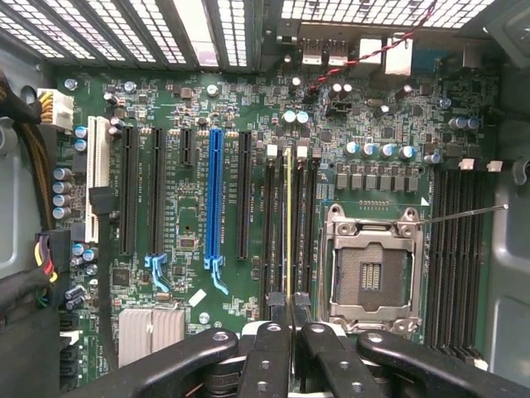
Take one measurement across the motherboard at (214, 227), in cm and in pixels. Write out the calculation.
Physical span ≈ 32.2 cm
Edge pixels: (60, 226), (490, 229)
Apparent span = √((490 − 60)² + (229 − 226)²) = 430 px
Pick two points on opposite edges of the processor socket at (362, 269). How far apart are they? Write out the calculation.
Physical span ≈ 7.7 cm
Edge pixels: (318, 268), (421, 272)
Apparent span = √((421 − 318)² + (272 − 268)²) = 103 px
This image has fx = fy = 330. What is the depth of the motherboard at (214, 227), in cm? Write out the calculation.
Depth = focal length × physical span / apparent span = 330 × 32.2 / 430 = 24.7 cm
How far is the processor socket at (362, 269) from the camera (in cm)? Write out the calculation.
Depth = focal length × physical span / apparent span = 330 × 7.7 / 103 = 24.7 cm
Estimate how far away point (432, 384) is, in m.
0.085
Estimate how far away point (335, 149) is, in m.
0.240
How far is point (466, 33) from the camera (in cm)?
20.6
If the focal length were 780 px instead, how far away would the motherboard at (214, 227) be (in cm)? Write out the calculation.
Depth = focal length × physical span / apparent span = 780 × 32.2 / 430 = 58.4 cm
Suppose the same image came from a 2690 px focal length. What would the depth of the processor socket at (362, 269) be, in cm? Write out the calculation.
Depth = focal length × physical span / apparent span = 2690 × 7.7 / 103 = 201.1 cm
